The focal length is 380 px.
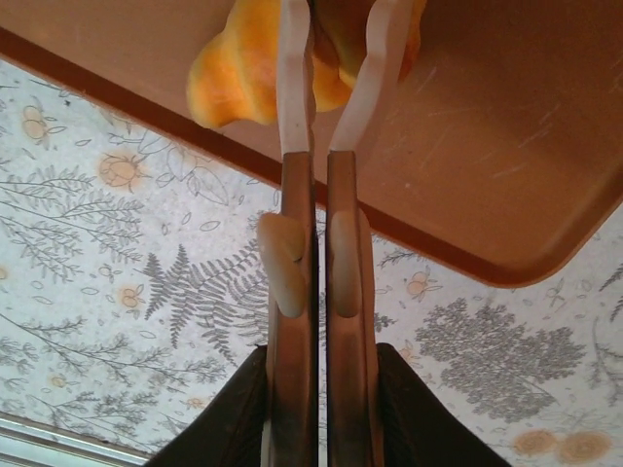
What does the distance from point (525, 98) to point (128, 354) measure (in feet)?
0.915

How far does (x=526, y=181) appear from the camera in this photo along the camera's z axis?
199 mm

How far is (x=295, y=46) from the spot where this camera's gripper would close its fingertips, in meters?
0.084

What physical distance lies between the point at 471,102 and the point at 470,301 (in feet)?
0.394

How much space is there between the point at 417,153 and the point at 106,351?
234mm

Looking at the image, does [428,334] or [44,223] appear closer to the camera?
[44,223]

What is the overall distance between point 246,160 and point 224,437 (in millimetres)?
153

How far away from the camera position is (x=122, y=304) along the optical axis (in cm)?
23.6

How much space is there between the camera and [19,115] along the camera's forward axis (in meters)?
0.188

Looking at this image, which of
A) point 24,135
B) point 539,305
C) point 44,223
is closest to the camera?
point 24,135

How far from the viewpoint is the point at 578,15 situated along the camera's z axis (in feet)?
0.545

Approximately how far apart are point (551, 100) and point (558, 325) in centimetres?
14.6

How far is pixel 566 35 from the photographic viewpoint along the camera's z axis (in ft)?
0.556

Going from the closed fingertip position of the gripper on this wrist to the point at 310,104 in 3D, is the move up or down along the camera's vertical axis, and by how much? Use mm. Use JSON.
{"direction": "up", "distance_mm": 66}

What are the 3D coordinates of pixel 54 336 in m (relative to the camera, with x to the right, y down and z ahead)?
(-0.170, 0.065, 0.247)

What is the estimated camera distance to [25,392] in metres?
0.269

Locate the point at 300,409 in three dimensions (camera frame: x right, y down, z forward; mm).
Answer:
(-2, 32, 71)

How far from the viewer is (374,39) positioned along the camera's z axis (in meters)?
0.097

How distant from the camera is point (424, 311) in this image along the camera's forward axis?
240 millimetres

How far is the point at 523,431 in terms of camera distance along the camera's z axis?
0.288 meters

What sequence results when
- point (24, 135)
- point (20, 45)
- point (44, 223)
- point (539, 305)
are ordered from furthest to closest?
point (539, 305) → point (44, 223) → point (24, 135) → point (20, 45)

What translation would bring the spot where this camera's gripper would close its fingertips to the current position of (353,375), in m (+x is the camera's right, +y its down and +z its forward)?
(0.006, -0.006, -0.024)

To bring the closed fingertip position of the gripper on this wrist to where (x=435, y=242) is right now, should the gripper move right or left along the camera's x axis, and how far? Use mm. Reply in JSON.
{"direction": "right", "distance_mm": 67}

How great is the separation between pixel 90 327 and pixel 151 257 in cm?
7.2

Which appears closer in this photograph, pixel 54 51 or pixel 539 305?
pixel 54 51

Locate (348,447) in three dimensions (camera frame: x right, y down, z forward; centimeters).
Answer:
(0.7, 3.8, 6.9)
